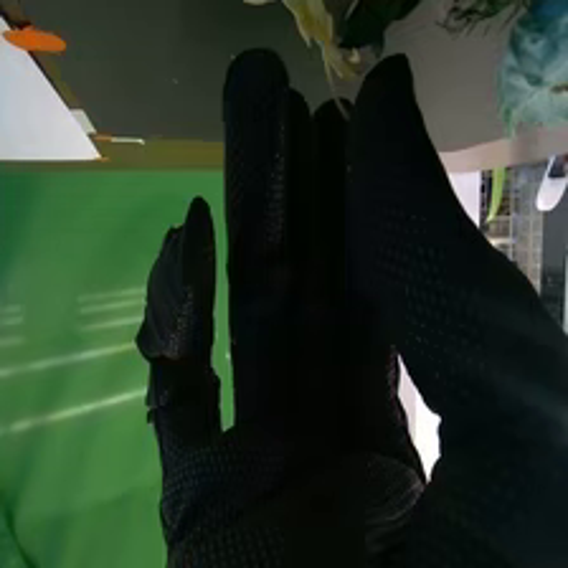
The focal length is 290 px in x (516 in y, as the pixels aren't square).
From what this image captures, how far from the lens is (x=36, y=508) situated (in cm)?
93.5

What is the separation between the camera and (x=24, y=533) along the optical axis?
0.92 m

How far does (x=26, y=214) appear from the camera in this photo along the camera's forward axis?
897 millimetres

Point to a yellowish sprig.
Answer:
(310,24)
